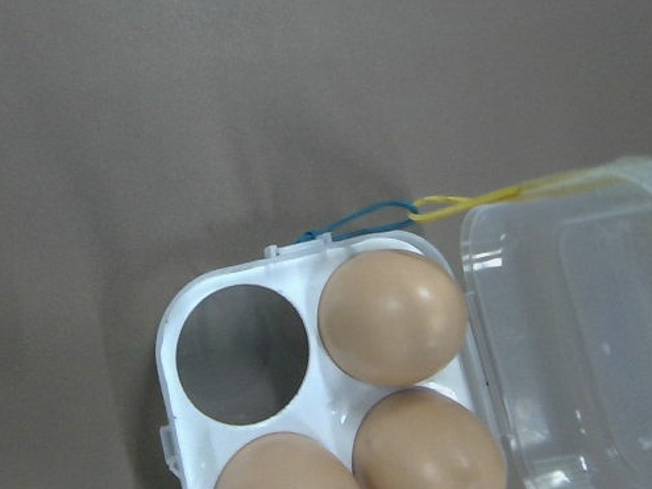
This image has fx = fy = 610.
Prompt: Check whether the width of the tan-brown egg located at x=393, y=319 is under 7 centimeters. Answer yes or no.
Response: Yes

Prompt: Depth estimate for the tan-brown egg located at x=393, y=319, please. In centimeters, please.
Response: About 18.5 centimeters

